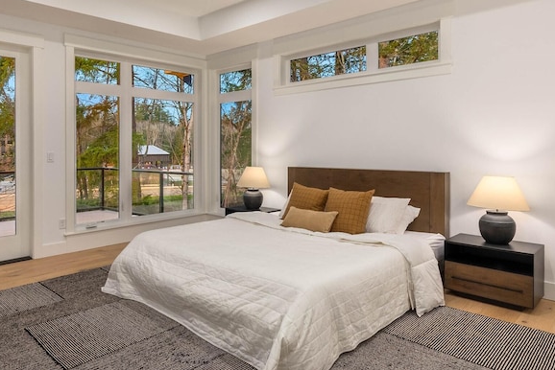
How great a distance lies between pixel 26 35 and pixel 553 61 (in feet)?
15.8

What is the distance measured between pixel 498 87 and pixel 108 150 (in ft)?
13.9

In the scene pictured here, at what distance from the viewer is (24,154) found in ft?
13.6

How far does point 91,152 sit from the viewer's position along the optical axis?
15.4 ft

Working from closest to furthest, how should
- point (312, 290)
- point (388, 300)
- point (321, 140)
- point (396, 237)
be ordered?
1. point (312, 290)
2. point (388, 300)
3. point (396, 237)
4. point (321, 140)

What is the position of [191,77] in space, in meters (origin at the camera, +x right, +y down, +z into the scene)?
(-1.26, -1.58, 5.75)

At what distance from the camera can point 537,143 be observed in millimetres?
3162

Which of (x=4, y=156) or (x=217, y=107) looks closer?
(x=4, y=156)

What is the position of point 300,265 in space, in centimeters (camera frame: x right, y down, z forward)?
(14, 49, 237)

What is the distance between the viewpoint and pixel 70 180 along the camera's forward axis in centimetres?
441

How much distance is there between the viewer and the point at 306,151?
15.4 feet

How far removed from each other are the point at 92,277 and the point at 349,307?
2488 millimetres

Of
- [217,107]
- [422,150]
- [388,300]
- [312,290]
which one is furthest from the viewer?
[217,107]

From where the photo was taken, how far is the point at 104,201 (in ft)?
15.9

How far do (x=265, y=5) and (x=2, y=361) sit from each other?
150 inches

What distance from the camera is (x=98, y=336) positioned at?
95.2 inches

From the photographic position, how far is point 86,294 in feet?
10.3

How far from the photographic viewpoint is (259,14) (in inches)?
168

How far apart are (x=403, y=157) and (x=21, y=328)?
3436mm

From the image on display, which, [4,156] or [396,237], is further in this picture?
[4,156]

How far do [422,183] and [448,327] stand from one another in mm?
1388

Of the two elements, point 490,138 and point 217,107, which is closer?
point 490,138

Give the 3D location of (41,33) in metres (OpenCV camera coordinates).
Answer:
(-2.50, -1.61, 4.13)
